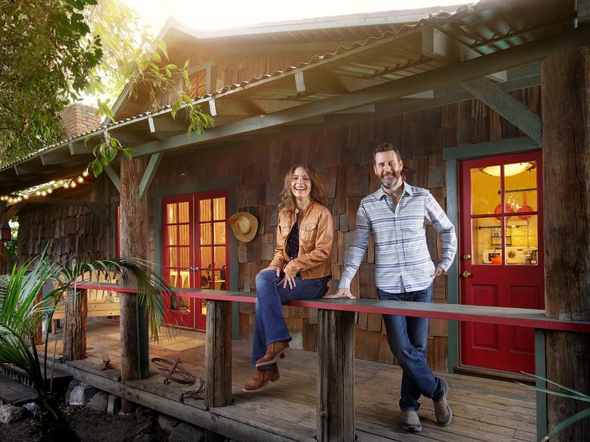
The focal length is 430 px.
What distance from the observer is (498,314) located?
2.07m

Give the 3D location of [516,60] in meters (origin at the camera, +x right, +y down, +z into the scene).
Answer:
(1.13, -0.82, 2.21)

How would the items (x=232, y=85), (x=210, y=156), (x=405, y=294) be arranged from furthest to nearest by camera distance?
1. (x=210, y=156)
2. (x=232, y=85)
3. (x=405, y=294)

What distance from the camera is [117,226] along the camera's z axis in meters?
7.42

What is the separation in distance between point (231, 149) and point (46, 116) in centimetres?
209

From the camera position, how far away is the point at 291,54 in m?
5.02

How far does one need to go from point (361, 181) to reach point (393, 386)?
1962 mm

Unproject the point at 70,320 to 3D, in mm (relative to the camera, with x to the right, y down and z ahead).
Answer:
(-2365, 1047, 4561)

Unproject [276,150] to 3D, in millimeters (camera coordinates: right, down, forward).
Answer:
(-225, -832, 5145)

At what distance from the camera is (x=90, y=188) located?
8011mm

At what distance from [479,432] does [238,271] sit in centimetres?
346

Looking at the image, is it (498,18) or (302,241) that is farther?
(302,241)

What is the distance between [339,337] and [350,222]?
205 centimetres

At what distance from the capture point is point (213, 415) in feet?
10.1

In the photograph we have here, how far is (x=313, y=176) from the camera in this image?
2.82m

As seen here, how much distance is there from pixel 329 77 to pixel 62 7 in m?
1.84

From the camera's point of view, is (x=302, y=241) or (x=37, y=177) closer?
(x=302, y=241)

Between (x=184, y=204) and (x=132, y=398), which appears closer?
(x=132, y=398)

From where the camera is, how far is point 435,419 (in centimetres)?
278

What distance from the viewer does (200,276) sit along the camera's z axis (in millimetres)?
6052

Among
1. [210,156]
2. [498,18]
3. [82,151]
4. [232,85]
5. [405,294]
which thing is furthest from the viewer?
[210,156]

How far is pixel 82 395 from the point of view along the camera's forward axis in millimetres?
4236

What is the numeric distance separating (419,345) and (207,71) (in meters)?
4.71
